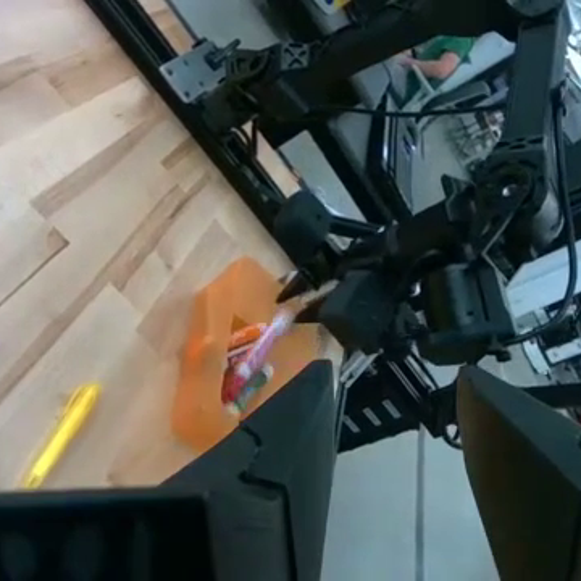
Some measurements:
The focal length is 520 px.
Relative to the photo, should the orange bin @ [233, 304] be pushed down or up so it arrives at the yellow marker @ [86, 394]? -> Down
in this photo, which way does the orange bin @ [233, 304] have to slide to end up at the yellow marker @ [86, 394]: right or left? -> Left
